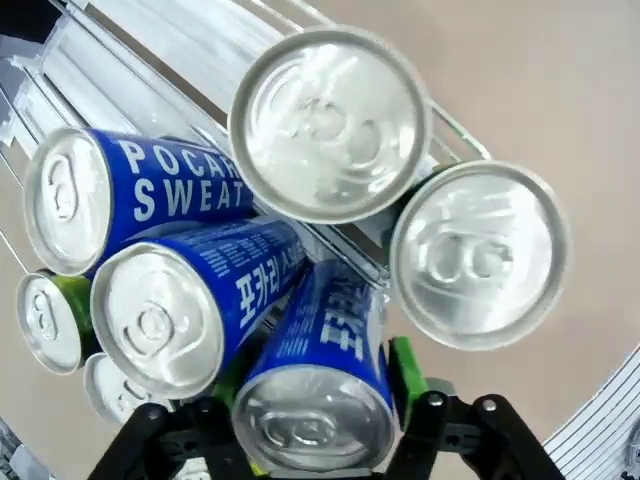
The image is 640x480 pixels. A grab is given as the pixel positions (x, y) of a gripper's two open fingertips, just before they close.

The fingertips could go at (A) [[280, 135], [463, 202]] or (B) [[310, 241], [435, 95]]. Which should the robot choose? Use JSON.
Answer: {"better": "B", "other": "too_narrow"}

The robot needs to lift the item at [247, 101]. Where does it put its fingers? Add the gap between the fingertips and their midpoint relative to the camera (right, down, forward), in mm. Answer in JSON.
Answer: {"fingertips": [[337, 258], [458, 115]], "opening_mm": 64, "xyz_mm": [26, -19, 116]}

